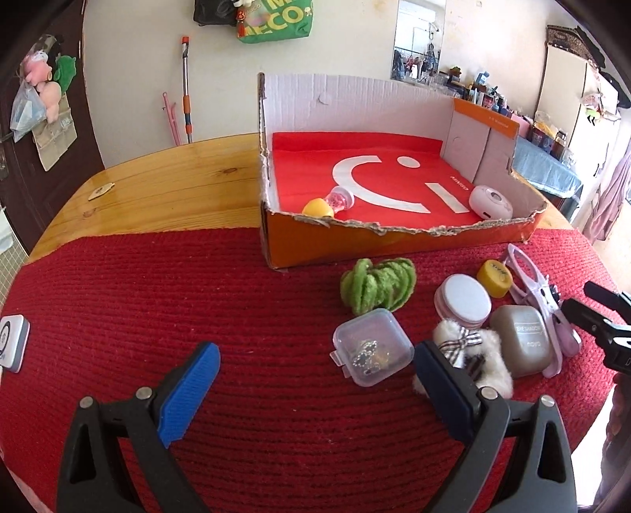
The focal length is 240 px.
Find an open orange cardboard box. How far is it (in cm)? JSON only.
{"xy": [394, 240], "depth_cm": 12.9}
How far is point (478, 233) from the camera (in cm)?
14.1
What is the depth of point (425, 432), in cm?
8.8
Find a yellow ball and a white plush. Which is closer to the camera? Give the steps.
Yellow ball: at (317, 207), depth ≈ 16.1 cm
White plush: at (472, 351), depth ≈ 10.2 cm
Depths: 10.2 < 16.1
Answer: white plush
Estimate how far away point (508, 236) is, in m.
0.165
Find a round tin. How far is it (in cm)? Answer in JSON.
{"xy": [463, 300], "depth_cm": 12.4}
